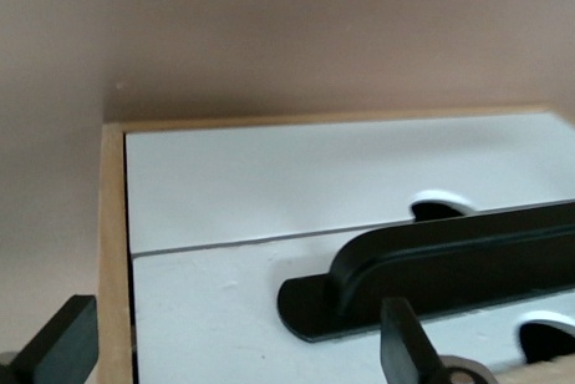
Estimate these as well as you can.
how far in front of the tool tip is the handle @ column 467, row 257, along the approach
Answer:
4.5 centimeters.
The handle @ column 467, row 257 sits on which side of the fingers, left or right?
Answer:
I'd say right.
